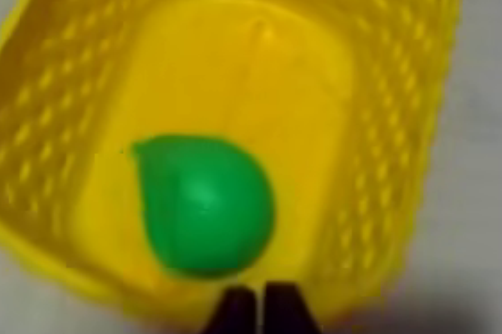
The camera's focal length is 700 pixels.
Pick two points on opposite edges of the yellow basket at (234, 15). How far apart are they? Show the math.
Actual size ≈ 17.9 cm
Edges: (3, 31), (429, 144)
Size in the image = √((429 - 3)² + (144 - 31)²) = 441 px
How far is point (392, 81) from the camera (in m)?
0.34
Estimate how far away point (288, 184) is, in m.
0.36
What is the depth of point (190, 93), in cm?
37.6
